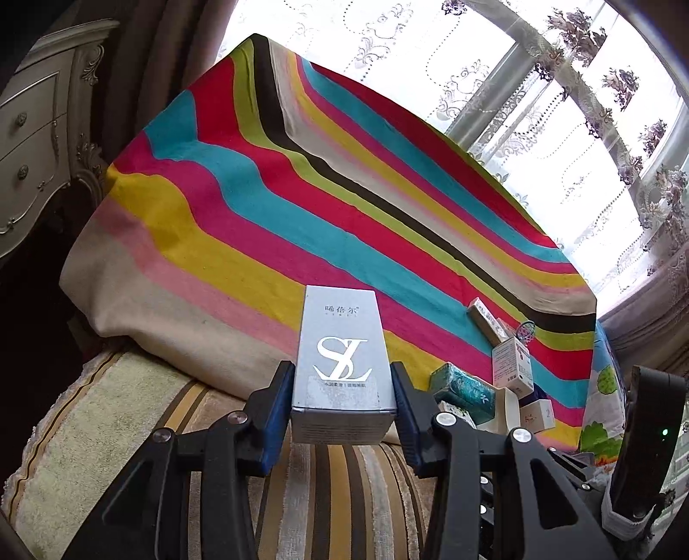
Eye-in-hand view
Is the spot at pixel 386,474 or the spot at pixel 397,340 the nearer one?
the spot at pixel 386,474
Estimate the extra distance from the camera to the spot at pixel 375,155 compared with the spot at pixel 312,410. Roughly is fine.
38 cm
Depth reading at the striped cloth at 302,194? Roughly is fine.
31 cm
Give a pixel on a silver box, and its distance along the optical axis in centimetres.
342,366, 11 cm
